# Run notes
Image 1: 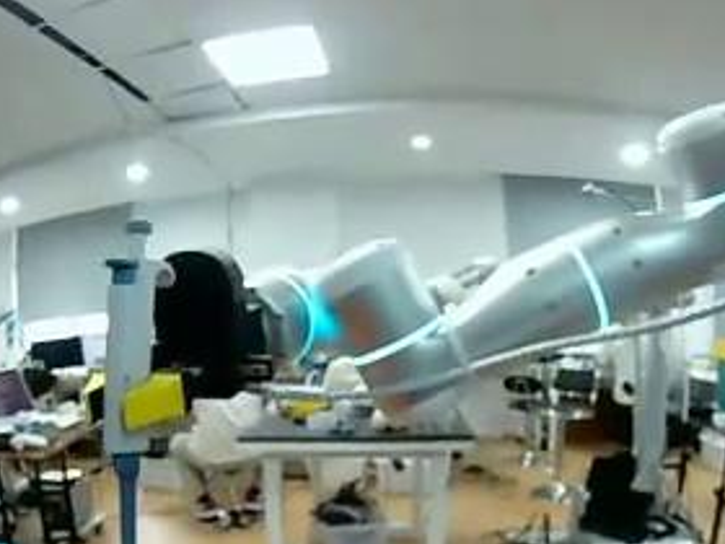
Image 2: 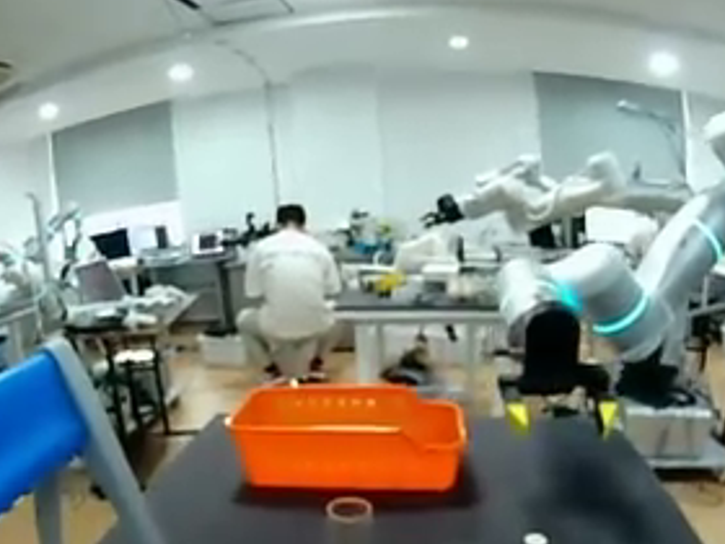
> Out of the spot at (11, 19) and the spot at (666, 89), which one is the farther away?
the spot at (666, 89)
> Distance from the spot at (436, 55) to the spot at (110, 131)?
356 centimetres
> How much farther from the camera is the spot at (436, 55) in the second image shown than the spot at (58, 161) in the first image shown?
108 centimetres
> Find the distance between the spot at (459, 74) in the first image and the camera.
337 centimetres
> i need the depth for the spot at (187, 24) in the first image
252 centimetres
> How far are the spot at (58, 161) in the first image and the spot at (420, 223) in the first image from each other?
322 centimetres
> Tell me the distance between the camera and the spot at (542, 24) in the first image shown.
265 centimetres
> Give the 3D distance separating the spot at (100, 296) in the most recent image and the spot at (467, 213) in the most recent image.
158 centimetres
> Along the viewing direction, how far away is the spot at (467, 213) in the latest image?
200 centimetres
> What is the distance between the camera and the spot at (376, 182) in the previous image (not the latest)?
529 centimetres
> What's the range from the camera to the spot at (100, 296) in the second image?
226 centimetres
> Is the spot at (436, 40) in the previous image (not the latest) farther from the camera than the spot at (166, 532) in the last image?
yes
